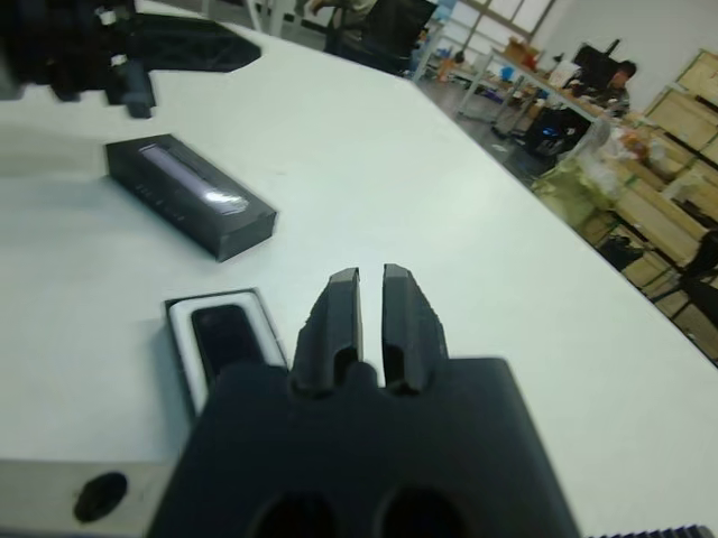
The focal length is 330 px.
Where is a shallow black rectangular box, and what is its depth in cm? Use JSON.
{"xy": [193, 195], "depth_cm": 22.2}
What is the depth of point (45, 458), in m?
0.126
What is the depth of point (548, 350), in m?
0.302
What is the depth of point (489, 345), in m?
0.275
